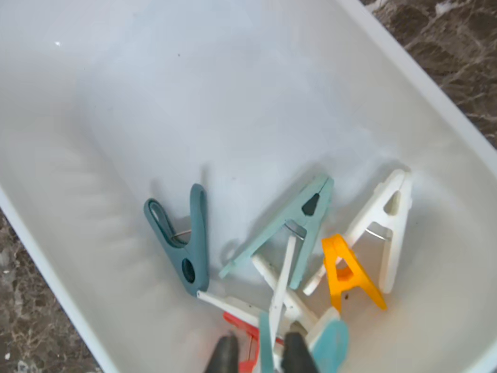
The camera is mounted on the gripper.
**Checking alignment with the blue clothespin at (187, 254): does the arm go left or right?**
left

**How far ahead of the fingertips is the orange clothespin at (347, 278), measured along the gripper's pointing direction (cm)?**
~6 cm

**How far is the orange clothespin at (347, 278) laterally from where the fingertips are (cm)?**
4 cm right

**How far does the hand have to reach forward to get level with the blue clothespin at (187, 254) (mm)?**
~76 mm

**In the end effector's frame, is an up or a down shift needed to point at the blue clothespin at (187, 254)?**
down

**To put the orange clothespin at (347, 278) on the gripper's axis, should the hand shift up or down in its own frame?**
down

